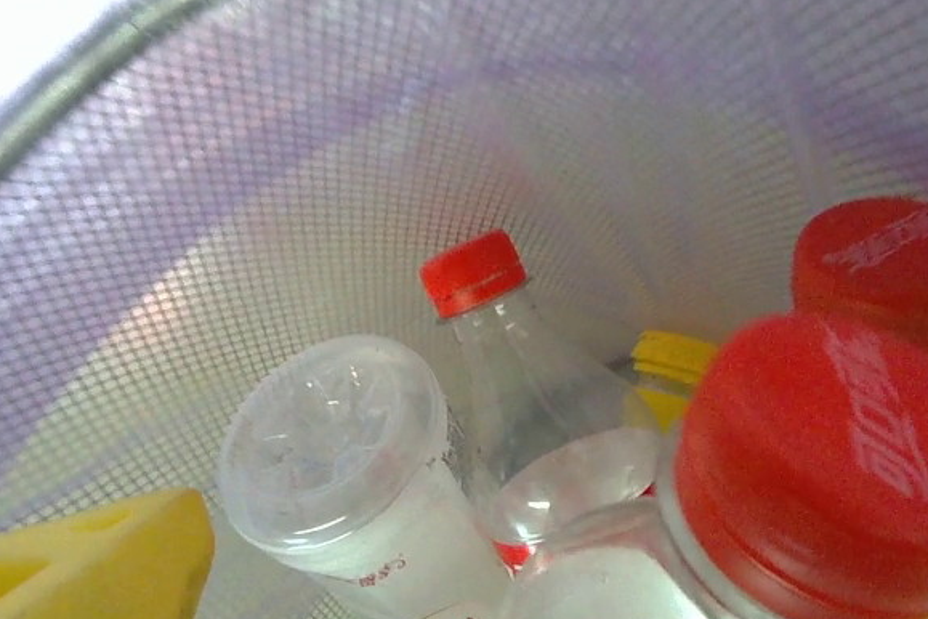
Input: Of the upturned bottle at pixel <330, 459> or the red-capped bottle at pixel <840, 483>, which would a left-moving sweep hit last?
Output: the upturned bottle
Input: Scanning the image like a line of English text, which would you come to first, the red-capped bottle at pixel <840, 483> or the upturned bottle at pixel <330, 459>?
Output: the upturned bottle
